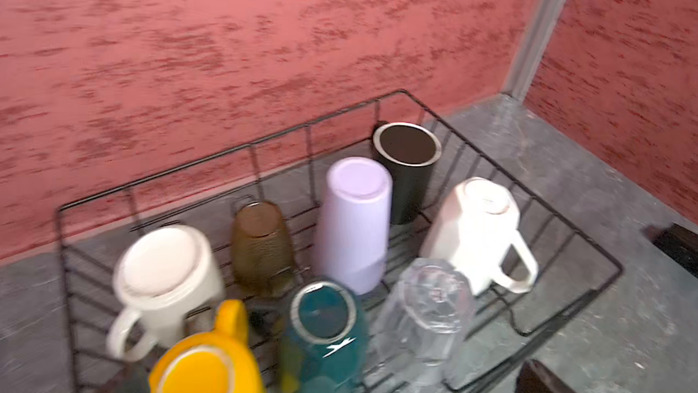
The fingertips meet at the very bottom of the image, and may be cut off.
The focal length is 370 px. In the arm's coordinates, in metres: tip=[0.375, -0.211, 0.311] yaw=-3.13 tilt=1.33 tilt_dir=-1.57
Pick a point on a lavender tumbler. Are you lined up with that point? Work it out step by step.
Lavender tumbler: pixel (354, 210)
Going straight down, the gripper lands: below the picture
Error right in the picture: about 0.031 m
Error up in the picture: about 0.200 m
Picture right, in the arm's axes = (cos(yaw), sin(yaw)) = (cos(-3.13), sin(-3.13)) = (-1.000, -0.012)
Picture up, in the arm's axes = (-sin(yaw), cos(yaw)) = (0.012, -1.000)
Move = error right * picture right + error up * picture up = 0.031 * (-1.000, -0.012) + 0.200 * (0.012, -1.000) = (-0.029, -0.200) m
Goal = tip + move = (0.375, -0.211) + (-0.029, -0.200) = (0.346, -0.411) m
Distance to move = sqrt((-0.029)^2 + (-0.200)^2) = 0.202 m
Lined up (within 0.02 m)? 0.202 >= 0.02, so no
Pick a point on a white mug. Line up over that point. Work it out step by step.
White mug: pixel (472, 235)
Going straight down, the gripper lands: below the picture
Error right in the picture: about 0.151 m
Error up in the picture: about 0.201 m
Picture right, in the arm's axes = (cos(yaw), sin(yaw)) = (cos(-3.13), sin(-3.13)) = (-1.000, -0.012)
Picture up, in the arm's axes = (-sin(yaw), cos(yaw)) = (0.012, -1.000)
Move = error right * picture right + error up * picture up = 0.151 * (-1.000, -0.012) + 0.201 * (0.012, -1.000) = (-0.149, -0.203) m
Goal = tip + move = (0.375, -0.211) + (-0.149, -0.203) = (0.226, -0.414) m
Distance to move = sqrt((-0.149)^2 + (-0.203)^2) = 0.252 m
Lined up before moving (within 0.02 m)? 0.252 >= 0.02, so no
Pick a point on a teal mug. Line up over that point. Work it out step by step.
Teal mug: pixel (325, 323)
Going straight down, the gripper lands: below the picture
Error right in the picture: about 0.005 m
Error up in the picture: about 0.100 m
Picture right, in the arm's axes = (cos(yaw), sin(yaw)) = (cos(-3.13), sin(-3.13)) = (-1.000, -0.012)
Picture up, in the arm's axes = (-sin(yaw), cos(yaw)) = (0.012, -1.000)
Move = error right * picture right + error up * picture up = 0.005 * (-1.000, -0.012) + 0.100 * (0.012, -1.000) = (-0.004, -0.100) m
Goal = tip + move = (0.375, -0.211) + (-0.004, -0.100) = (0.371, -0.311) m
Distance to move = sqrt((-0.004)^2 + (-0.100)^2) = 0.100 m
Lined up before moving (within 0.02 m)? 0.100 >= 0.02, so no
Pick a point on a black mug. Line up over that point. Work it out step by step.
Black mug: pixel (406, 148)
Going straight down, the gripper lands: below the picture
Error right in the picture: about 0.104 m
Error up in the picture: about 0.321 m
Picture right, in the arm's axes = (cos(yaw), sin(yaw)) = (cos(-3.13), sin(-3.13)) = (-1.000, -0.012)
Picture up, in the arm's axes = (-sin(yaw), cos(yaw)) = (0.012, -1.000)
Move = error right * picture right + error up * picture up = 0.104 * (-1.000, -0.012) + 0.321 * (0.012, -1.000) = (-0.100, -0.322) m
Goal = tip + move = (0.375, -0.211) + (-0.100, -0.322) = (0.275, -0.533) m
Distance to move = sqrt((-0.100)^2 + (-0.322)^2) = 0.337 m
Lined up before moving (within 0.02 m)? 0.337 >= 0.02, so no
